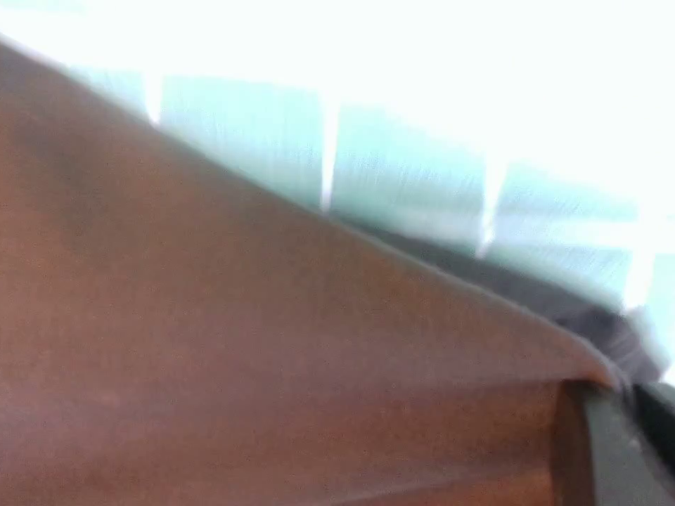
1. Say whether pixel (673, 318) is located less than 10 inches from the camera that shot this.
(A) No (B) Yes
B
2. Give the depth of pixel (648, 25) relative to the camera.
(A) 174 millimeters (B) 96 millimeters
A
